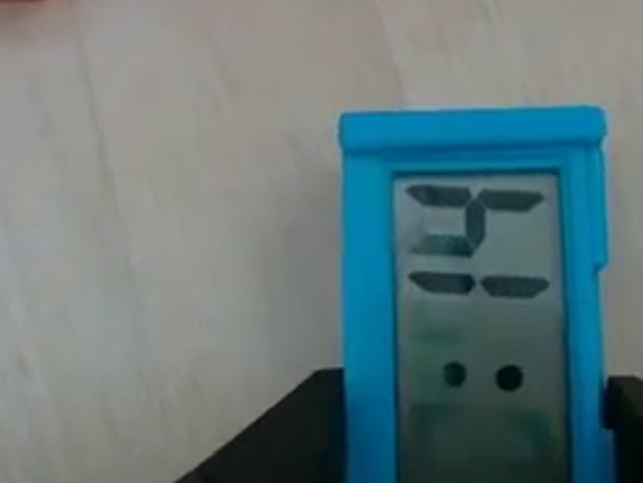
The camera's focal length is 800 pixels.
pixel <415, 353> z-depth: 4.0 inches
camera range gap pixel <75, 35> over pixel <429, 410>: 1.3 inches
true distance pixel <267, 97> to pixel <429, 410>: 2.1 inches
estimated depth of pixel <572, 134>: 3.9 inches
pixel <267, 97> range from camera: 4.9 inches
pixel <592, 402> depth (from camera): 3.7 inches
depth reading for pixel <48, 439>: 4.7 inches
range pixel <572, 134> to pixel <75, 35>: 3.1 inches
